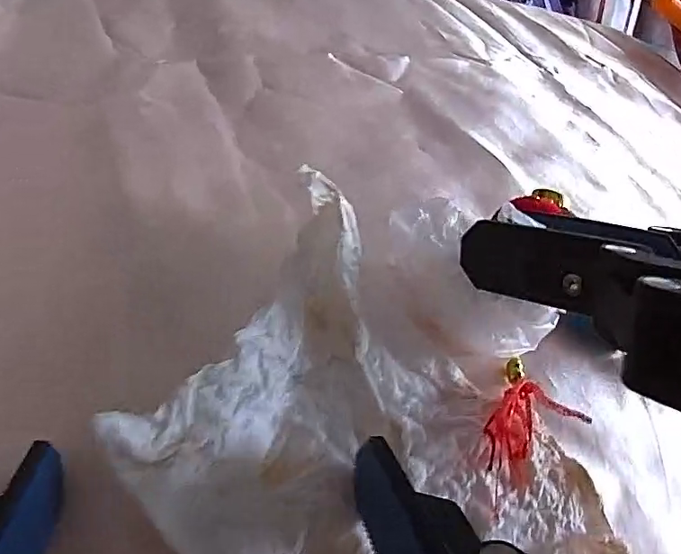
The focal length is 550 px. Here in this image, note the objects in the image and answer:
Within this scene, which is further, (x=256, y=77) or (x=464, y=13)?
(x=464, y=13)

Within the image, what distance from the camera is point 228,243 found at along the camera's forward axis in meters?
0.17

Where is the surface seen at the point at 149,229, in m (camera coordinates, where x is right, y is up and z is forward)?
(-0.058, 0.015, 0.164)

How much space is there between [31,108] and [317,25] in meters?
0.18

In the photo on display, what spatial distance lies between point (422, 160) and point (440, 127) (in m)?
0.03

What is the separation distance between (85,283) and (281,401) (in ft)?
0.21

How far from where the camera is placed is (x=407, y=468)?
13.1cm

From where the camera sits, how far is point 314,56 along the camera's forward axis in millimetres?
275

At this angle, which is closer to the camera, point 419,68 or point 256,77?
point 256,77

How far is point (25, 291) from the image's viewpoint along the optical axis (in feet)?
0.45

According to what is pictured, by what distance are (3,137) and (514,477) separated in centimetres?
21.0

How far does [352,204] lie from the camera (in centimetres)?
19.5

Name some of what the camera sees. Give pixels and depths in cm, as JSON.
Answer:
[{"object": "crumpled white paper sheet", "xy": [303, 448], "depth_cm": 12.8}]

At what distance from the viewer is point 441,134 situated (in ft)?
0.80

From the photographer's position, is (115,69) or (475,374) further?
(115,69)

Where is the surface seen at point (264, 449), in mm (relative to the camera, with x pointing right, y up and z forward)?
(-17, -40, 125)

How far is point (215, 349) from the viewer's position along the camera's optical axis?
14.1cm

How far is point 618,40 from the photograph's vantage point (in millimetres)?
480
